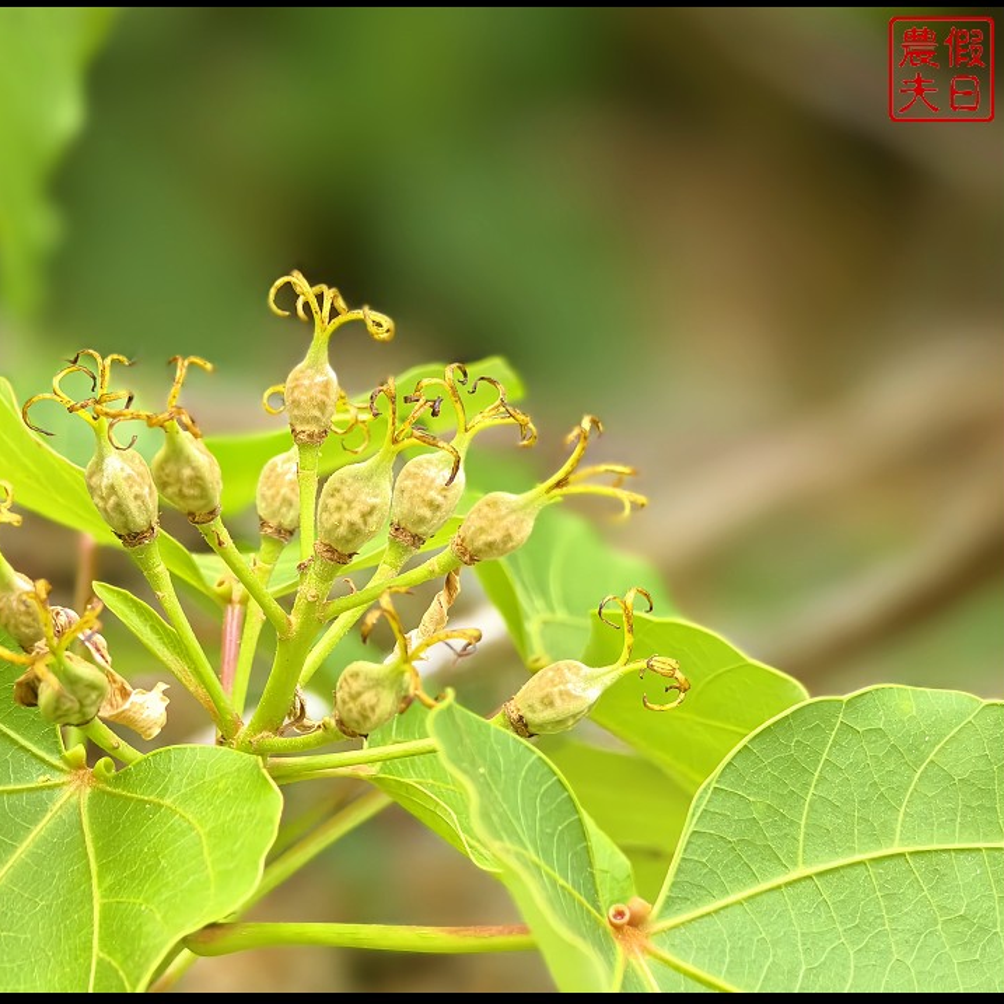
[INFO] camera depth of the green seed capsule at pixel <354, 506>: 0.18 meters.
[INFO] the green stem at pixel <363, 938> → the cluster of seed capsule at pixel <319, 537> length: 0.04 meters.
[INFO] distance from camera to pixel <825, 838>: 0.19 meters.
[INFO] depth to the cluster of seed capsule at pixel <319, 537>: 0.19 meters.
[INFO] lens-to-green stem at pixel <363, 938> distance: 0.19 meters.
